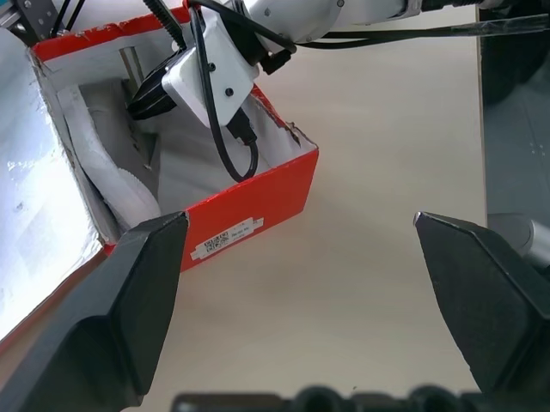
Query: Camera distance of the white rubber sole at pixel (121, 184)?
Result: roughly 22.8 cm
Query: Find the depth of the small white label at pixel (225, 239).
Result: roughly 25.9 cm
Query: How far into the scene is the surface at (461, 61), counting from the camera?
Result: roughly 40.7 cm
